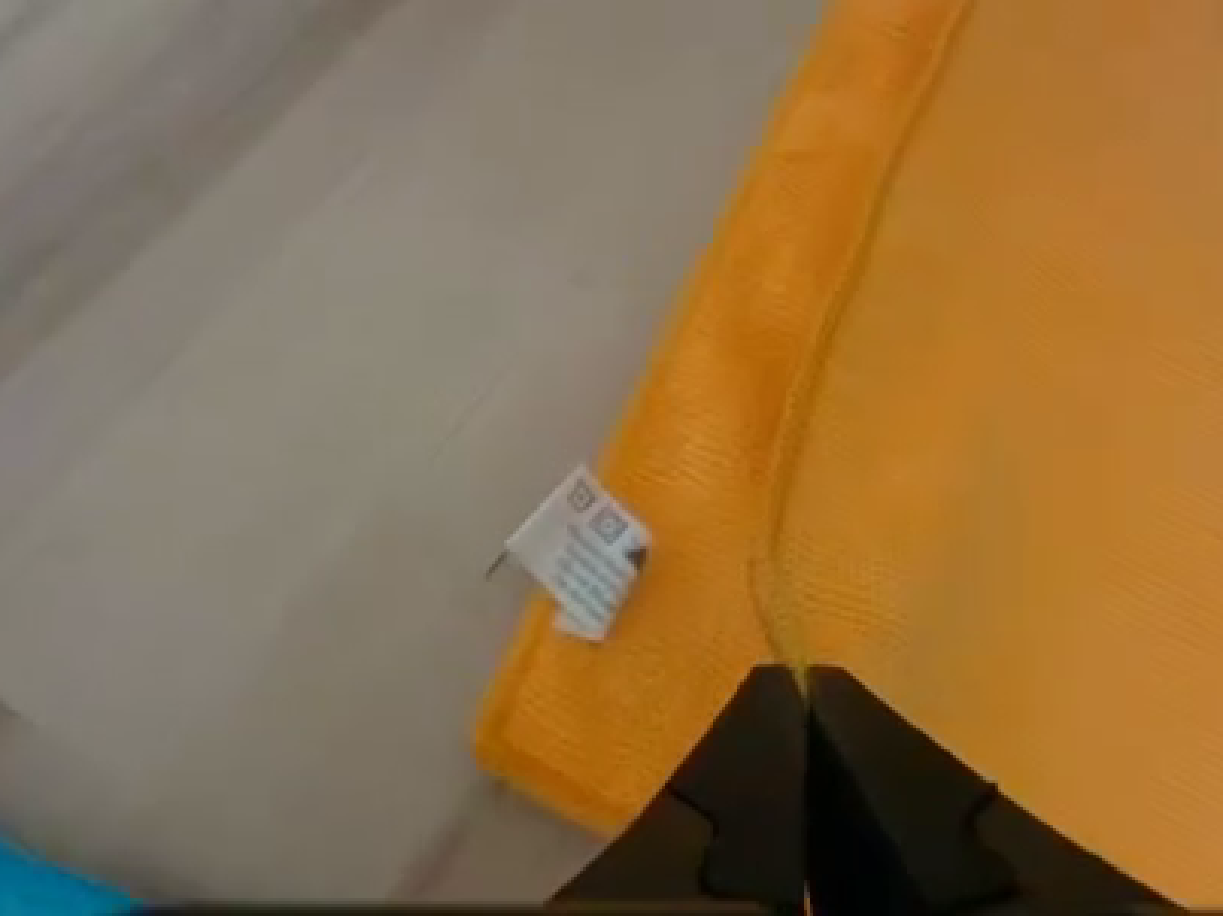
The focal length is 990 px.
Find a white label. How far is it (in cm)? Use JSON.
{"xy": [578, 559], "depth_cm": 17.6}
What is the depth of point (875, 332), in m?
0.194
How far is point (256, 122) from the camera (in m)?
0.191
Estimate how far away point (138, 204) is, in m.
0.184
